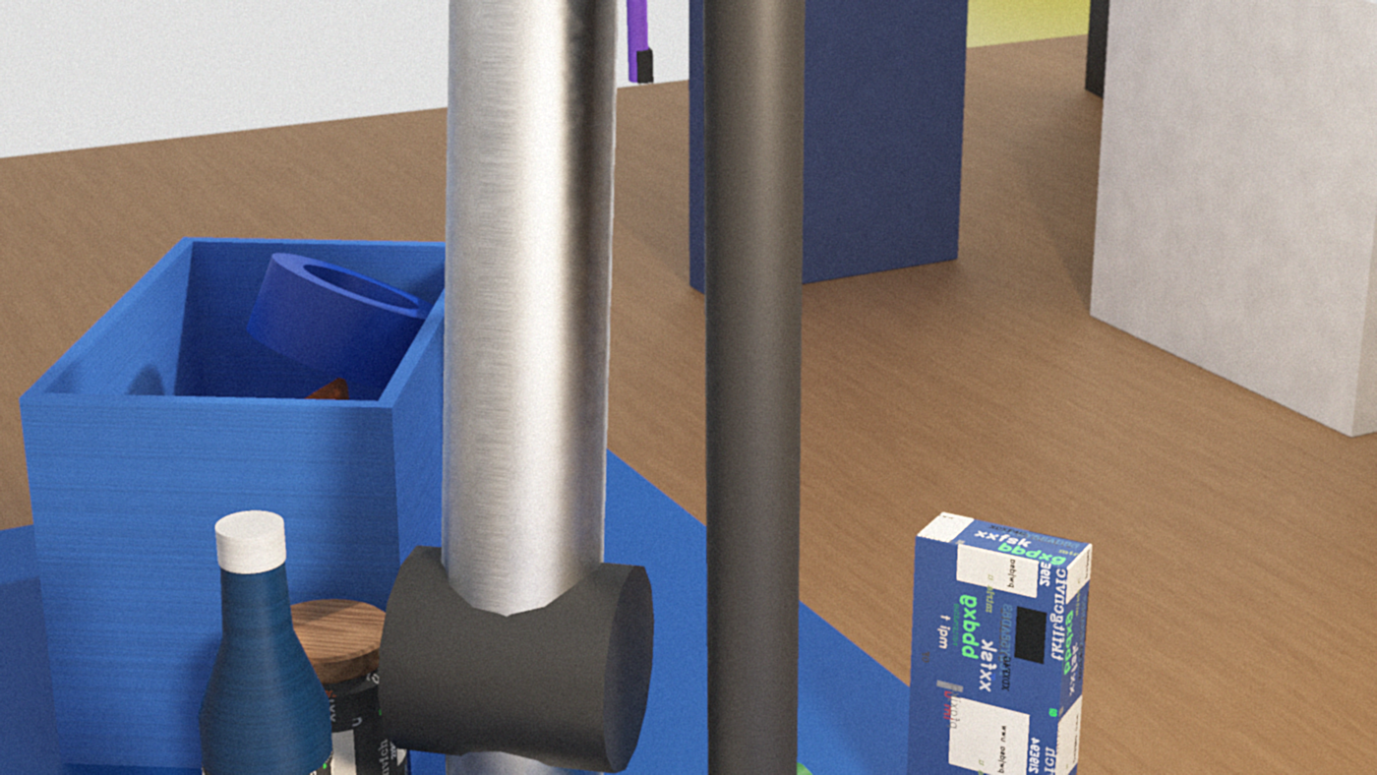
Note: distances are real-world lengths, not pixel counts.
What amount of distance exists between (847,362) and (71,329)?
1.489m

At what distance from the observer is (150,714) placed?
1229 mm

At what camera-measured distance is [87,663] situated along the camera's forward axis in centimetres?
122.0

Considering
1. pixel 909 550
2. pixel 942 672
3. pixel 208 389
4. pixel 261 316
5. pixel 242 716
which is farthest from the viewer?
pixel 909 550

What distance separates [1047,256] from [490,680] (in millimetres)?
3757

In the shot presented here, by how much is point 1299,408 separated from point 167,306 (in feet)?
9.077

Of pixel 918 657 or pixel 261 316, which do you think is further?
pixel 261 316

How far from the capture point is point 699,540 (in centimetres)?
152.6

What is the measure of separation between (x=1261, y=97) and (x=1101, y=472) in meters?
0.727

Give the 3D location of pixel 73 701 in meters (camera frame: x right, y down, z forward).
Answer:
(-0.343, 0.175, 1.230)

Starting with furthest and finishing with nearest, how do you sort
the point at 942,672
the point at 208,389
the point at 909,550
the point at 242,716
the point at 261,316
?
1. the point at 909,550
2. the point at 208,389
3. the point at 261,316
4. the point at 942,672
5. the point at 242,716

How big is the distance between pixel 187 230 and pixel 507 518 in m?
3.994

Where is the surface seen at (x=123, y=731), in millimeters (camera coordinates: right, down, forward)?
(-316, 192, 1234)

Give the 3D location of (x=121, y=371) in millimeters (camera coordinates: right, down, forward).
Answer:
(-335, -10, 1303)

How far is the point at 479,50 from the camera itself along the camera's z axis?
990 millimetres

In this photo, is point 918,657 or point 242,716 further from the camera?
point 918,657

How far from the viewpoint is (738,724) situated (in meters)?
0.954

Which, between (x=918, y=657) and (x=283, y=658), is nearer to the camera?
(x=283, y=658)

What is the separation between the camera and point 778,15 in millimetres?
849

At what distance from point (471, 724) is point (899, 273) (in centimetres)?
357.4

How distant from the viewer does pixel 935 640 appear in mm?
1136

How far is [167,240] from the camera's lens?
479.3 centimetres

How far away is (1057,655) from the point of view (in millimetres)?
1103
